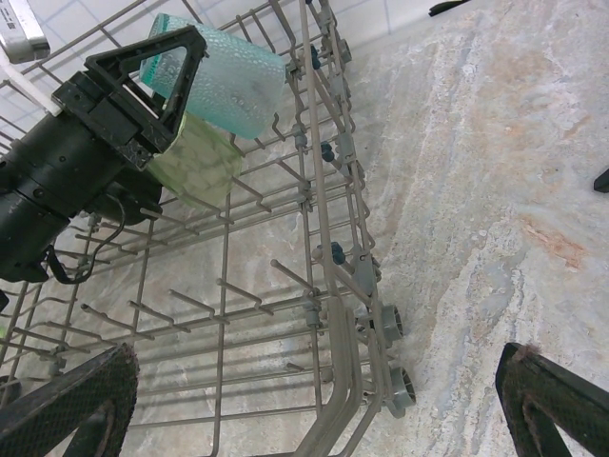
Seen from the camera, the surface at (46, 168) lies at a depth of 9.4in.
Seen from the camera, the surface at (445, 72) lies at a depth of 15.7in.
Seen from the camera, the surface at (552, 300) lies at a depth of 10.3in.
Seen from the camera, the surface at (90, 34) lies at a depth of 18.7in.
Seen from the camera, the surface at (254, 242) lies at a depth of 15.9in.
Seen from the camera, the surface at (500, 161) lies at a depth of 12.8in.
